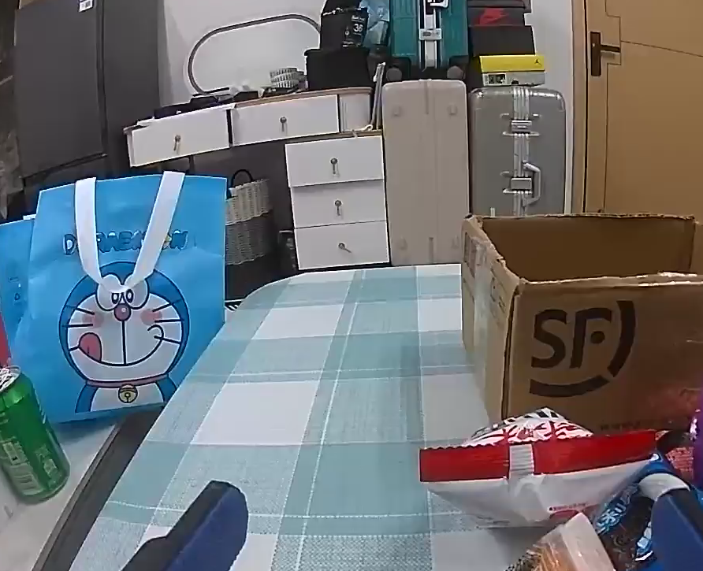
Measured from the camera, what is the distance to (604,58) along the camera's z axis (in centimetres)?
212.0

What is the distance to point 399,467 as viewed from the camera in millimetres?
253

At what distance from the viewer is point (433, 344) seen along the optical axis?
39.1 cm

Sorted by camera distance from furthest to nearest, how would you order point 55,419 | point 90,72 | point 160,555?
point 90,72
point 55,419
point 160,555

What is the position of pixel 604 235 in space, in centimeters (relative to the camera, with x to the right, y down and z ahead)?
(19.2, -4.4, 33.6)

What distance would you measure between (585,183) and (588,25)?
0.891 metres

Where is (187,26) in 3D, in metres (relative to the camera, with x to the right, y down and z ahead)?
(-0.908, -1.350, 2.169)

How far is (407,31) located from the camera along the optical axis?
5.565 ft

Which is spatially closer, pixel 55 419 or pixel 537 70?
pixel 55 419

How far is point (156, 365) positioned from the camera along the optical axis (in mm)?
492

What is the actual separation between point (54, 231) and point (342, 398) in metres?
0.372

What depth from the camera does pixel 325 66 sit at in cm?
178.0

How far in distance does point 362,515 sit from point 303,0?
2435 mm

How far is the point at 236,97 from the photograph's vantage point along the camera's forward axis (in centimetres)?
190.6

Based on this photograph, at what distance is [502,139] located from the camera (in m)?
1.732

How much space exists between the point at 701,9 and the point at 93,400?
3.202 meters

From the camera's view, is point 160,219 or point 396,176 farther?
point 396,176
